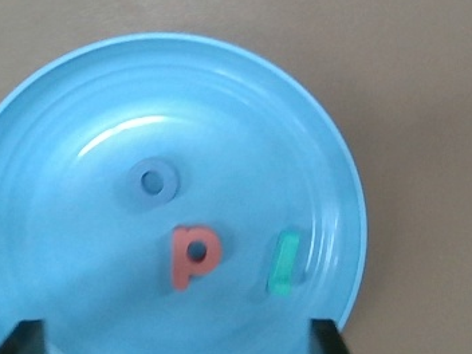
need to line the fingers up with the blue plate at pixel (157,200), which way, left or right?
left
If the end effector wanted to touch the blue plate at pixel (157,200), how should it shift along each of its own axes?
1.7 cm to the left, 2.3 cm up and 10.1 cm forward
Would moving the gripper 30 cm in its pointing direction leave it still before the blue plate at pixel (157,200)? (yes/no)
no
